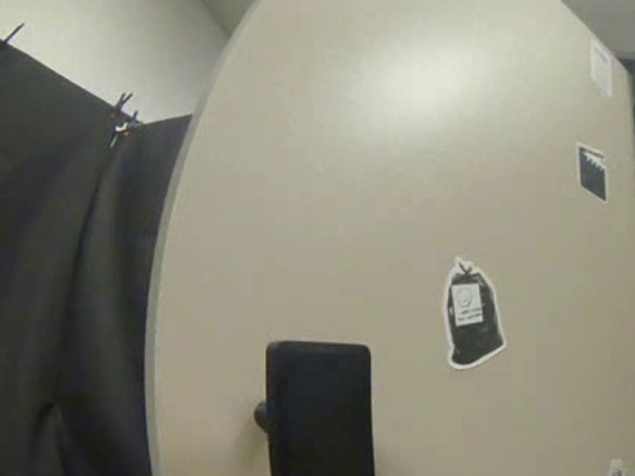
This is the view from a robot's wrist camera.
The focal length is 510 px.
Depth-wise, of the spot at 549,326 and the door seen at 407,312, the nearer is the door seen at 407,312.
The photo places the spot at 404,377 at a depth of 0.180 metres.
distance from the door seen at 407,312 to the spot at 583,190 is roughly 0.190 metres
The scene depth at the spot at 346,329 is 0.172 metres.
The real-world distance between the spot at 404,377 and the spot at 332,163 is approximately 0.097 metres.
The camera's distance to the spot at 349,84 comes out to 0.203 metres.
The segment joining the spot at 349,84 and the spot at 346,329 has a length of 0.113 metres.
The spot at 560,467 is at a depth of 0.220 metres.
